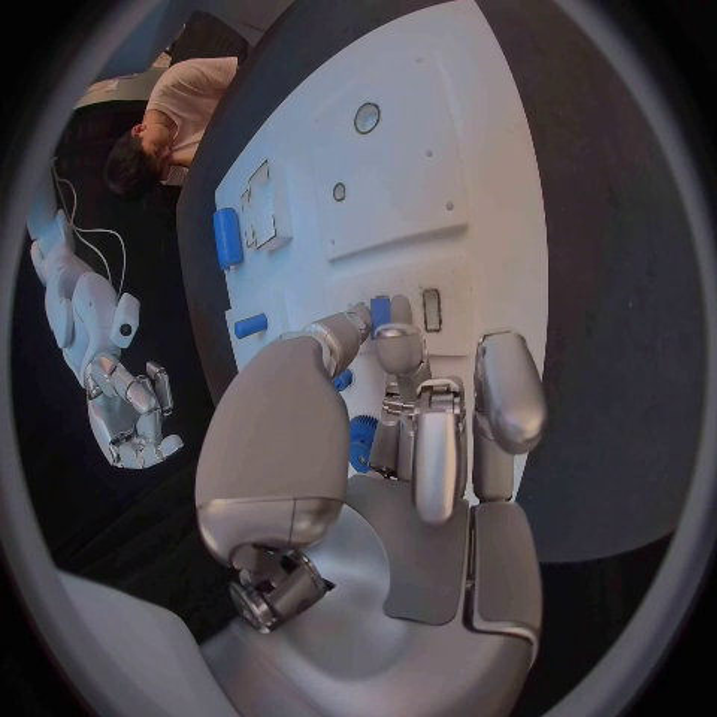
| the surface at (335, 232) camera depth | 0.156 m. |
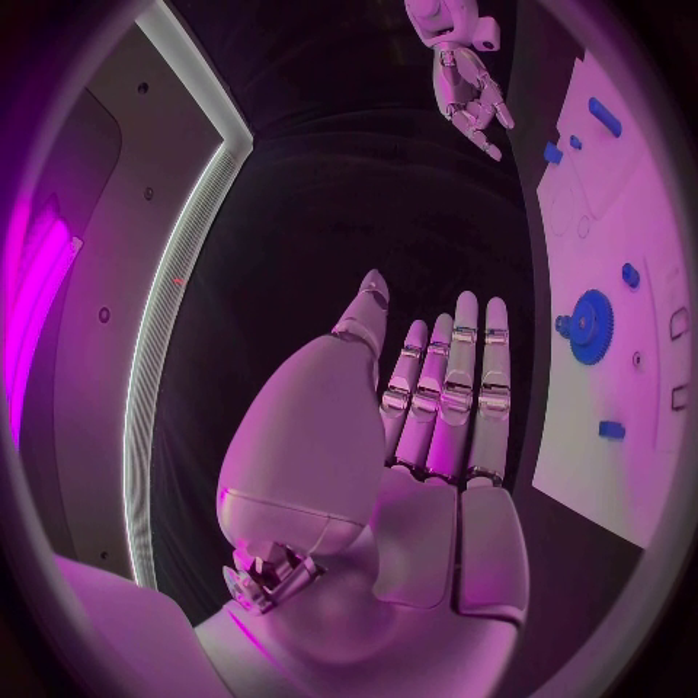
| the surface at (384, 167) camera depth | 0.747 m. |
